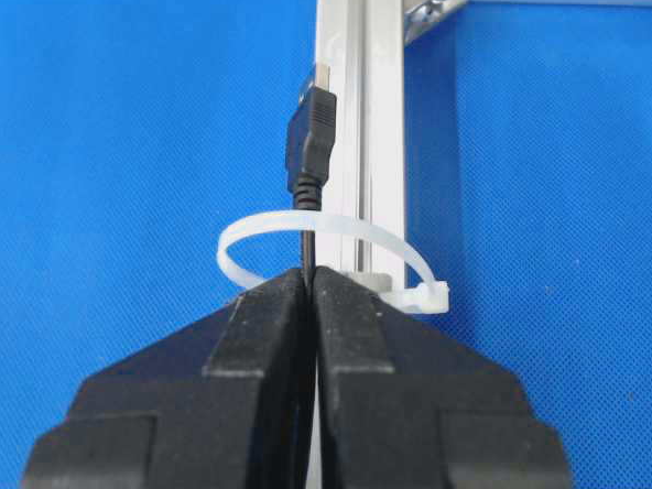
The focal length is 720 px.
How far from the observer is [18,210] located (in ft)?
0.79

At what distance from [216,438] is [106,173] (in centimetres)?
18.7

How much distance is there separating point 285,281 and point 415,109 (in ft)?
0.45

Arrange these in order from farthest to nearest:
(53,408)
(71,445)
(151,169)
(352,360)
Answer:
(151,169), (53,408), (352,360), (71,445)

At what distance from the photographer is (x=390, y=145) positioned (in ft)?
0.73

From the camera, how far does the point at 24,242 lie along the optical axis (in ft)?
0.78

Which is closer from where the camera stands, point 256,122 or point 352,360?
point 352,360

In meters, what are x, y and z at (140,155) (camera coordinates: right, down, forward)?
(-0.065, -0.031, 0.252)

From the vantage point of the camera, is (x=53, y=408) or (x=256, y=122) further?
(x=256, y=122)

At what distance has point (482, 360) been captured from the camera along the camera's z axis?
0.10 m

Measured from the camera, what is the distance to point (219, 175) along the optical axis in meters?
0.25

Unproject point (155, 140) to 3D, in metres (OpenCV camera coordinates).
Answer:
(-0.061, -0.037, 0.255)

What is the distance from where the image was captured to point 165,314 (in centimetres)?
22.5

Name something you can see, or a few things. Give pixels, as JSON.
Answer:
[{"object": "wire", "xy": [308, 151]}]

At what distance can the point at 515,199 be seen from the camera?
245 millimetres

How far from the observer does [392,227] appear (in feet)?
0.68

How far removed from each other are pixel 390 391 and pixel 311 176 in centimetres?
7.1

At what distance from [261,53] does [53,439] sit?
0.711ft
